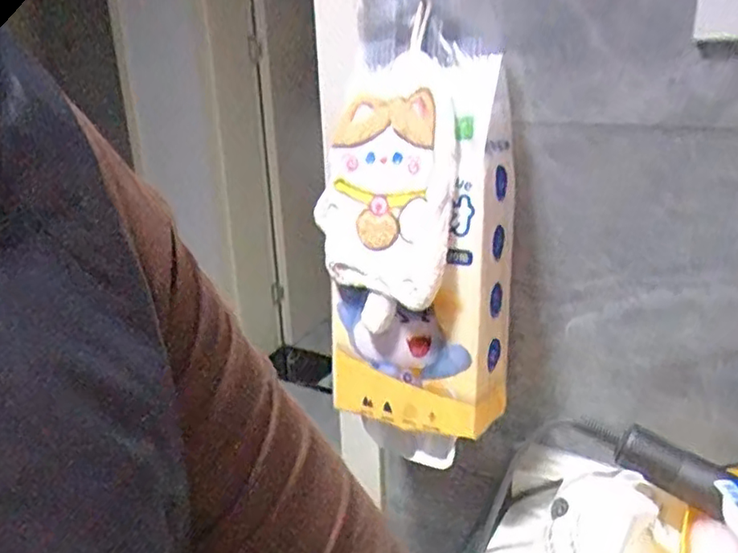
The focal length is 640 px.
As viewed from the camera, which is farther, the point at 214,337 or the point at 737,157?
the point at 737,157

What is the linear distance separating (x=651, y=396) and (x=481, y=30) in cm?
37.5

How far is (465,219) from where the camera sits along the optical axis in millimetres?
551

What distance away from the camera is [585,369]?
64.5 cm

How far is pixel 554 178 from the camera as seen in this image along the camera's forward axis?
0.572m

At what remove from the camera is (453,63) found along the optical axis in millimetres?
580

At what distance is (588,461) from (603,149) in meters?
0.315

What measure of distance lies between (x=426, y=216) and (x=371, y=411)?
8.46 inches

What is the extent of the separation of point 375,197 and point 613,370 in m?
0.287

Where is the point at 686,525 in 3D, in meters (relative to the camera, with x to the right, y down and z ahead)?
(0.251, 0.197, 0.509)

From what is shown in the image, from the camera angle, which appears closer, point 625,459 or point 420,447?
point 625,459

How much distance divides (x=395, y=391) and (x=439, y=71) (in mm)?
302

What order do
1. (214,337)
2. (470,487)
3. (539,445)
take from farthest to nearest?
(470,487)
(539,445)
(214,337)

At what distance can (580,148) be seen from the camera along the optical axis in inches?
21.45

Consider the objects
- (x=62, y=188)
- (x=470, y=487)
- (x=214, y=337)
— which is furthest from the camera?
(x=470, y=487)

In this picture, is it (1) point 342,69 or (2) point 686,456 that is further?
(1) point 342,69

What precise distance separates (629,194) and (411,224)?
0.186m

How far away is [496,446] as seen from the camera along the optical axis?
74.3 centimetres

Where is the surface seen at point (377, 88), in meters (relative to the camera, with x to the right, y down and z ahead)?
(0.008, -0.176, 0.603)

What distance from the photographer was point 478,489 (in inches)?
29.96

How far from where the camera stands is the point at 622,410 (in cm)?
63.6

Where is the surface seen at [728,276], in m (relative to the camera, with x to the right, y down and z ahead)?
(0.305, 0.000, 0.546)

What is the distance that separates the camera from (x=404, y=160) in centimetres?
56.9
